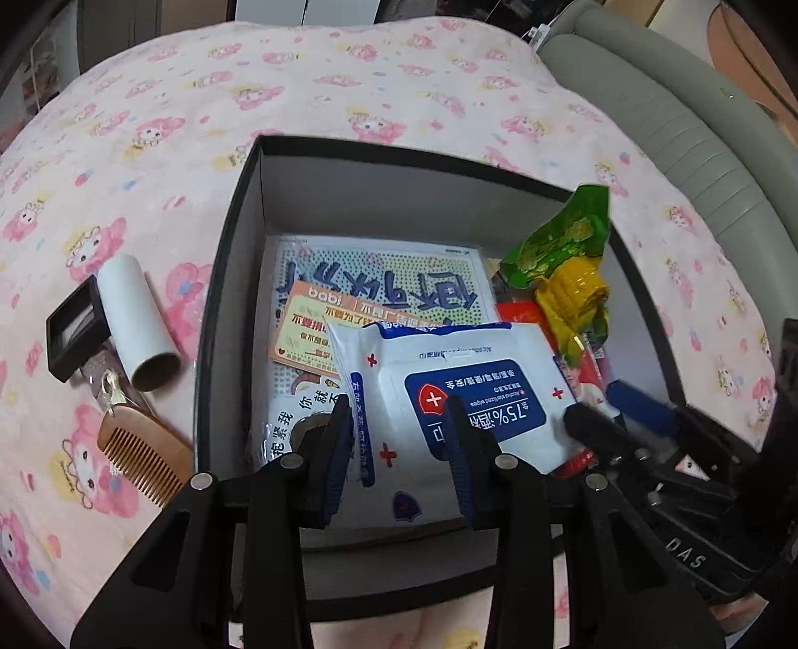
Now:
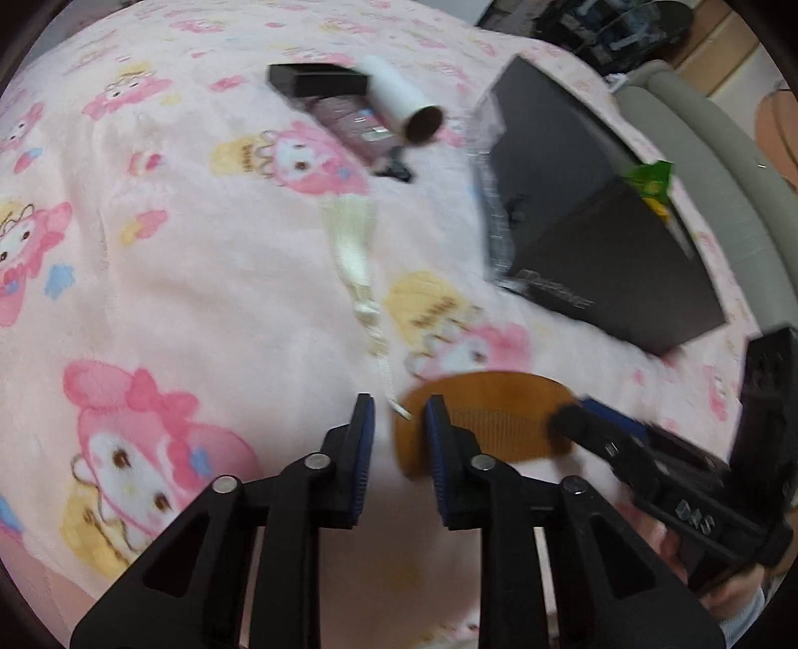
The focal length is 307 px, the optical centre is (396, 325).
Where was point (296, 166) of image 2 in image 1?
[89, 483]
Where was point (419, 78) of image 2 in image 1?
[192, 216]
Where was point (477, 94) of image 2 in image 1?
hidden
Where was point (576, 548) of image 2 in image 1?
on the gripper
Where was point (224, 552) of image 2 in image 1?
on the gripper
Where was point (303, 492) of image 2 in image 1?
on the gripper
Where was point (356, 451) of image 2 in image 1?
on the gripper
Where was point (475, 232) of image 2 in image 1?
hidden
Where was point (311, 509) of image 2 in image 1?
on the gripper
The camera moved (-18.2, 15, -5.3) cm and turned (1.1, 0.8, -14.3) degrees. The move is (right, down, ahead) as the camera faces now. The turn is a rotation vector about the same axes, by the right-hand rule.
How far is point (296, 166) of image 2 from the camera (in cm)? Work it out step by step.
Same point in image 1: (89, 483)
Lens distortion: too large to triangulate
Estimated depth ≈ 15.6 cm
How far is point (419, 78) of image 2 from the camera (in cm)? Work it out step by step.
Same point in image 1: (192, 216)
Lens distortion: too large to triangulate
Estimated depth ≈ 26.8 cm
